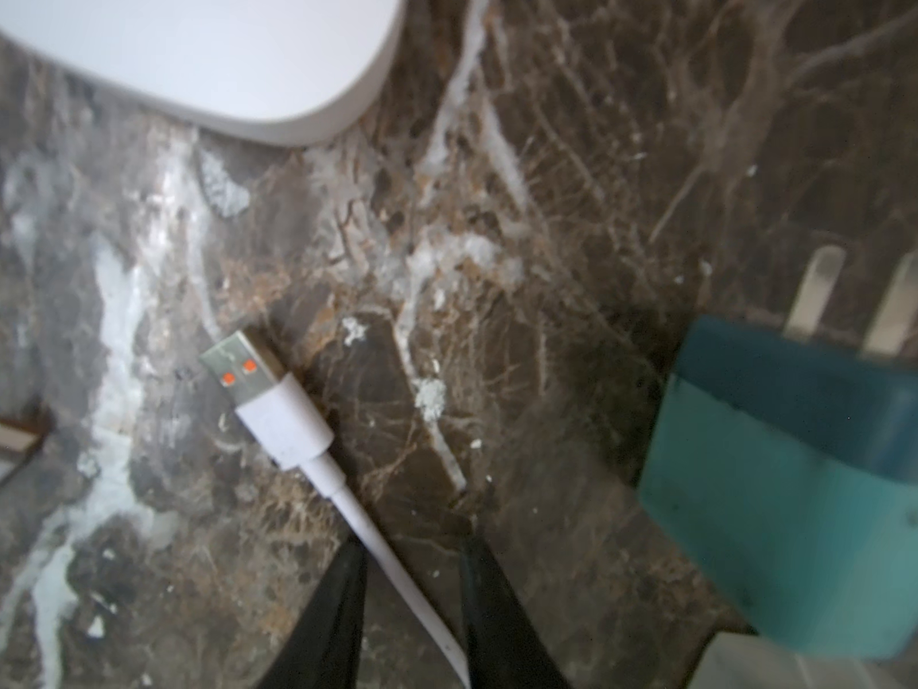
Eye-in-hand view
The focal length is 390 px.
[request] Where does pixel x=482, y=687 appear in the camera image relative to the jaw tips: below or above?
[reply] Pixel x=482, y=687 appears below the jaw tips in the camera image.
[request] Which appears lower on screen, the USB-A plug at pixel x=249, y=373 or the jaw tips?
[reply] The jaw tips are lower in the image.
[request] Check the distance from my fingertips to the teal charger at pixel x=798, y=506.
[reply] 7.5 cm, roughly.
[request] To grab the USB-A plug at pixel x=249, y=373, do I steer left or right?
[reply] Left for the USB-A plug at pixel x=249, y=373.
